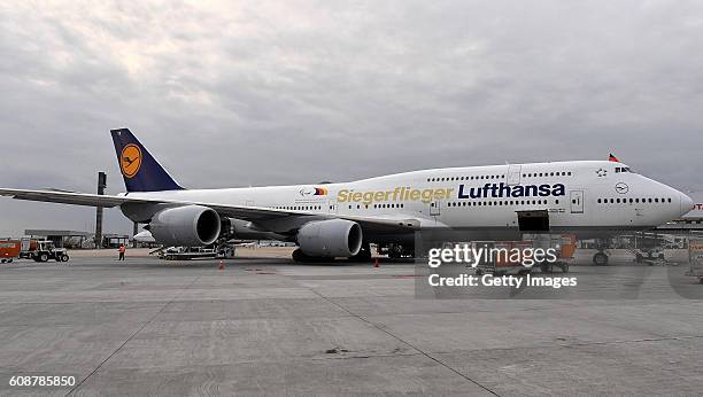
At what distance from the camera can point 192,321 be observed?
24.7 feet

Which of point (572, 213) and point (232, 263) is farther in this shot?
point (232, 263)

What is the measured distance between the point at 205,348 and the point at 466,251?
13232 millimetres

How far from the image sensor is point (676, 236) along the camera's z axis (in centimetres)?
2264

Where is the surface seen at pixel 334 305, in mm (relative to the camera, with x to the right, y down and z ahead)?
(-286, 1845, 9148)

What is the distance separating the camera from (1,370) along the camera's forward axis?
4.81 metres

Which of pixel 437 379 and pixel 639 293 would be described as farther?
pixel 639 293

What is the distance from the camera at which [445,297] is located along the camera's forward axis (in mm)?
10141

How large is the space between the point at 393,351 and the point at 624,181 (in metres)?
17.0

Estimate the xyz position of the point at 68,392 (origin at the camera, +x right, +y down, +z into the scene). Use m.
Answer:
(-2.21, 1.52, 4.15)

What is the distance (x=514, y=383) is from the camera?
436 cm

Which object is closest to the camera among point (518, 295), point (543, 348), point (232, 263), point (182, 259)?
point (543, 348)

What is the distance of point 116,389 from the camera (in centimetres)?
423

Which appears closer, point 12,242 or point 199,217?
point 199,217

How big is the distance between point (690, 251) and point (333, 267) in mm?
11696

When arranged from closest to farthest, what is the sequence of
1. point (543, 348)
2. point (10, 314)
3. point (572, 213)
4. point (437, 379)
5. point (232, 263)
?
point (437, 379) → point (543, 348) → point (10, 314) → point (572, 213) → point (232, 263)

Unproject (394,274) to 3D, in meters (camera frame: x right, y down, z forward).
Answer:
(1.32, 2.35, 16.36)

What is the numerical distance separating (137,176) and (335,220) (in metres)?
15.2

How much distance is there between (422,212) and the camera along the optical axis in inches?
891

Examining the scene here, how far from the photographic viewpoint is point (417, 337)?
6273 millimetres

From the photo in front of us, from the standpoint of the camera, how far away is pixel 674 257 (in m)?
23.6

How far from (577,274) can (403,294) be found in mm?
6855

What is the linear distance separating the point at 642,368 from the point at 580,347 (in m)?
0.93
